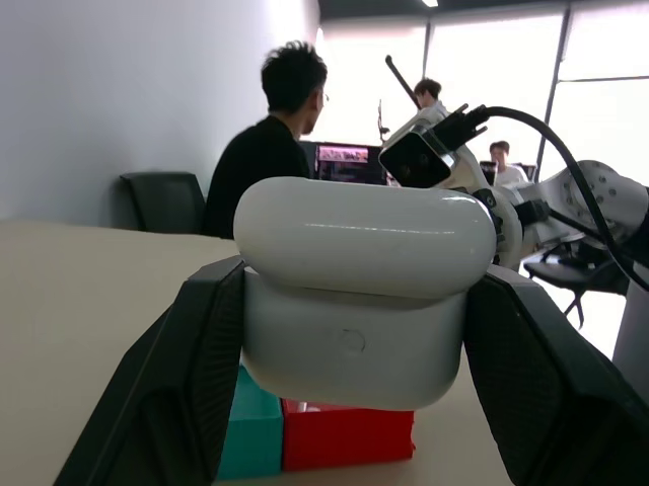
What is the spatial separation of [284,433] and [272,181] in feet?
0.56

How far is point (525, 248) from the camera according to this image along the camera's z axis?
0.987ft

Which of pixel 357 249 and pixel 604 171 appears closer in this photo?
pixel 357 249

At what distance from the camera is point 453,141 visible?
273 mm

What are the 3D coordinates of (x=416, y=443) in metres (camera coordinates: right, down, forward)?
(0.056, 0.120, 0.237)

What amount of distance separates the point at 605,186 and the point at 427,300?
0.32 metres

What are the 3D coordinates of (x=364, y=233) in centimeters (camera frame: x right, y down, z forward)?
(0.8, -0.2, 7.7)

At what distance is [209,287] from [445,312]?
0.05 metres

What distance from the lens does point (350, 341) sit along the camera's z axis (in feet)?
0.28

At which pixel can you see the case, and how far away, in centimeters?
(365, 243), 7.6 centimeters

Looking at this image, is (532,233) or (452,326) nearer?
(452,326)

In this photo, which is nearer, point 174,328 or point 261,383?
point 174,328

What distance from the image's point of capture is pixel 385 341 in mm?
86

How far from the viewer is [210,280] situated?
8.0 cm

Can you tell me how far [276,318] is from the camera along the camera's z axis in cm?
8.6

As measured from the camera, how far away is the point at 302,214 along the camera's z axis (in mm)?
79

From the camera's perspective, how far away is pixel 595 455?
6.1 centimetres
